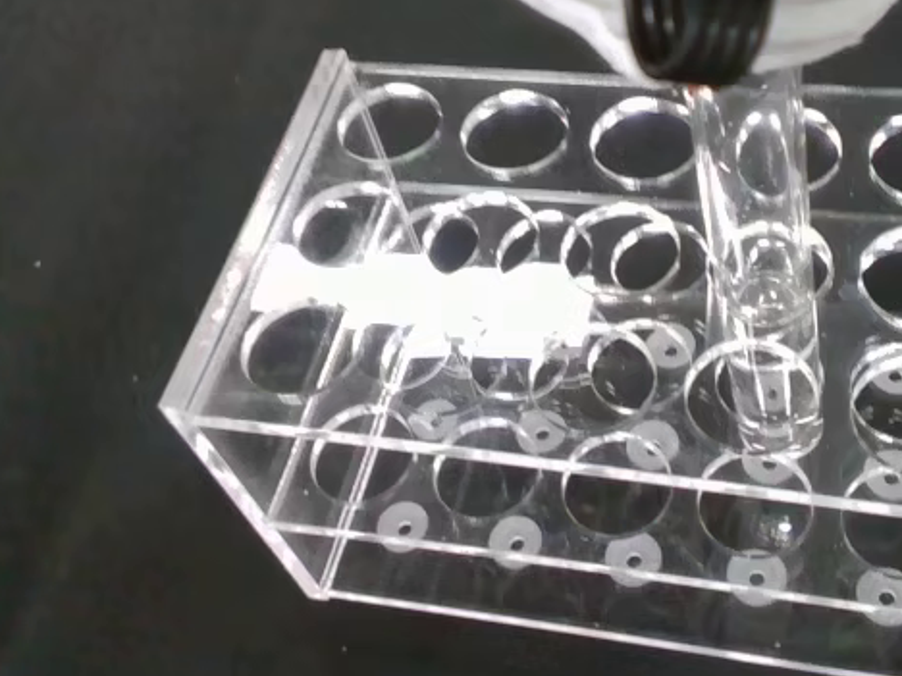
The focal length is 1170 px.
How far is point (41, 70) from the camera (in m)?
0.34
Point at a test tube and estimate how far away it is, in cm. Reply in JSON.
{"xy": [746, 124], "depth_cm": 15.6}
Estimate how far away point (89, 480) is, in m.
0.26
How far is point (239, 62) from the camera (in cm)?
33.0
